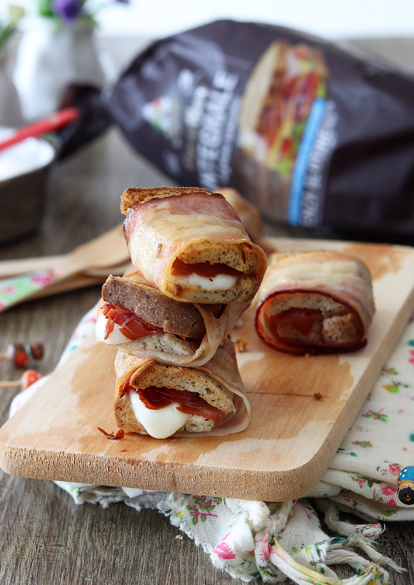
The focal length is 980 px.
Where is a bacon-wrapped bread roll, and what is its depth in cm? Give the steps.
Position in the image: (161, 322)
Endpoints: (99, 308), (226, 336)
Size in pixels = sqrt((226 - 99)^2 + (336 - 308)^2) = 130 px
Real size ≈ 6.6 cm
Depth = focal length * real size / size in pixels = 980 * 6.6 / 130 = 49.8 cm
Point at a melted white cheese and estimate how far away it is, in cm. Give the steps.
Position in the image: (158, 418)
Endpoints: (131, 404), (180, 427)
Size in pixels = sqrt((180 - 131)^2 + (427 - 404)^2) = 54 px
Real size ≈ 2.8 cm
Depth = focal length * real size / size in pixels = 980 * 2.8 / 54 = 50.8 cm
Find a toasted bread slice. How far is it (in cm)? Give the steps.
Position in the image: (170, 381)
Endpoints: (117, 391), (232, 395)
Size in pixels = sqrt((232 - 117)^2 + (395 - 391)^2) = 115 px
Real size ≈ 5.9 cm
Depth = focal length * real size / size in pixels = 980 * 5.9 / 115 = 50.3 cm
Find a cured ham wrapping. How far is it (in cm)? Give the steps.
Position in the image: (191, 245)
Endpoints: (122, 200), (258, 288)
Size in pixels = sqrt((258 - 122)^2 + (288 - 200)^2) = 162 px
Real size ≈ 8.0 cm
Depth = focal length * real size / size in pixels = 980 * 8.0 / 162 = 48.4 cm
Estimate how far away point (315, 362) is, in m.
0.57
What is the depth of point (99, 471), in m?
0.49
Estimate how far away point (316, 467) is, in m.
0.48
